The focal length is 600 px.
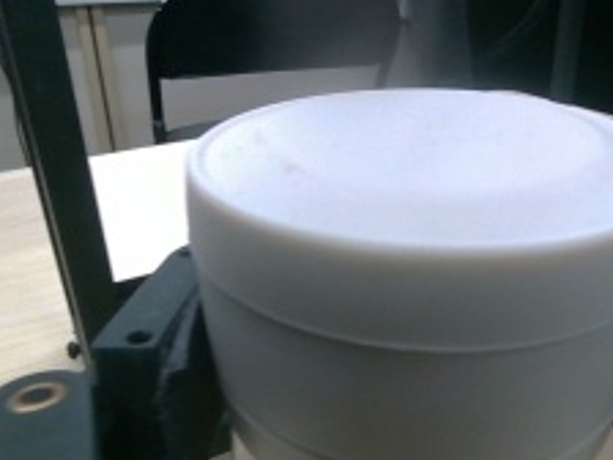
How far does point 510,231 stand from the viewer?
54 mm

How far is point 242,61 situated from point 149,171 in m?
0.63

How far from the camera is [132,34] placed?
1607 mm

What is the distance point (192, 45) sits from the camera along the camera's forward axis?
3.593ft

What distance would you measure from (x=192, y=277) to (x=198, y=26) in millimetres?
1066

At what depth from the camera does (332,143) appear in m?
0.08

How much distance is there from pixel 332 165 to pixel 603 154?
0.109 feet

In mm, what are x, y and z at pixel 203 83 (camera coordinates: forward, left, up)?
(1621, 270, 390)

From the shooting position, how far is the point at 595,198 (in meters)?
0.06

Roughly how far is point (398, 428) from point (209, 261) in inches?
1.06

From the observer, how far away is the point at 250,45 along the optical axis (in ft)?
3.70

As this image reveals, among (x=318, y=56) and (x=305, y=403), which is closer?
(x=305, y=403)

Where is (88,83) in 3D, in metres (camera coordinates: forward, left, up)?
(1.589, 0.559, 0.378)

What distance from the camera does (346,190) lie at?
2.48 inches

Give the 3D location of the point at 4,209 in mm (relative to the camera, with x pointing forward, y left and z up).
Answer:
(490, 239, 16)

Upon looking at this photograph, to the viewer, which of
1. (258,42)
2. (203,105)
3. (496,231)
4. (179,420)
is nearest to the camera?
(496,231)

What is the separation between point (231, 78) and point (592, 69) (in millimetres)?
954

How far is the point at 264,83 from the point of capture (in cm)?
171.4

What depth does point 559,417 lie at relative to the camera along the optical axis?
62mm

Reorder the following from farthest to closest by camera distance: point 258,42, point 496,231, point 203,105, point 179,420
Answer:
point 203,105
point 258,42
point 179,420
point 496,231

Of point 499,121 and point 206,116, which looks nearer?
point 499,121

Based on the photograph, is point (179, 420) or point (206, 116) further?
point (206, 116)
